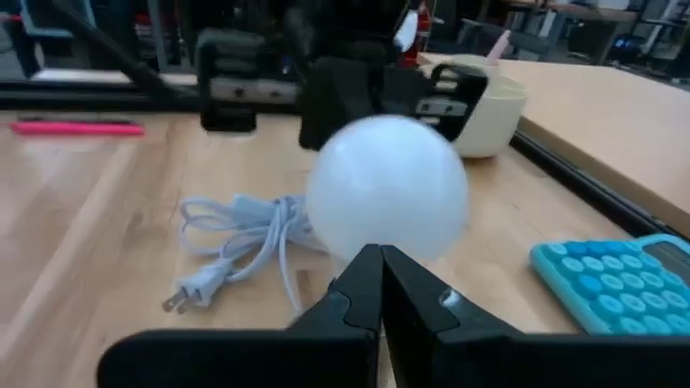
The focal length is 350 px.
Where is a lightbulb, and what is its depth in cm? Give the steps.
Location: (386, 186)
Endpoints: (307, 188), (465, 186)
Apparent span = √((465 - 307)² + (188 - 186)²) = 158 px
Real span ≈ 5.8 cm
Depth = focal length × real span / apparent span = 350 × 5.8 / 158 = 12.8 cm
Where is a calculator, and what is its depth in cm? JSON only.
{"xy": [617, 280], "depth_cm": 26.7}
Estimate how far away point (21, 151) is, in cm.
37.3
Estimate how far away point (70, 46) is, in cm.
188.6
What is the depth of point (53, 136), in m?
0.41
